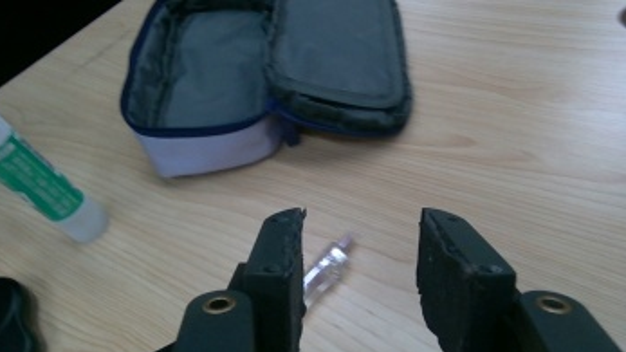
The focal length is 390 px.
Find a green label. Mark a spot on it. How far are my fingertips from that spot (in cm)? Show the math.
Where the fingertips would meet: pixel (360, 239), depth ≈ 11.2 cm
Green label: pixel (13, 163), depth ≈ 20.3 cm
Forward = object depth - fingertip depth = 20.3 - 11.2 = 9.1 cm
Right of the fingertips ≈ -17.4 cm
Down from the fingertips ≈ -3.4 cm
Total distance = √(forward² + right² + down²) = √(9.1² + (-17.4)² + (-3.4)²) = 19.9 cm
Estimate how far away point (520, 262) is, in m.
0.197
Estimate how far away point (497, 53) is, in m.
0.295
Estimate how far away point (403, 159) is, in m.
0.251
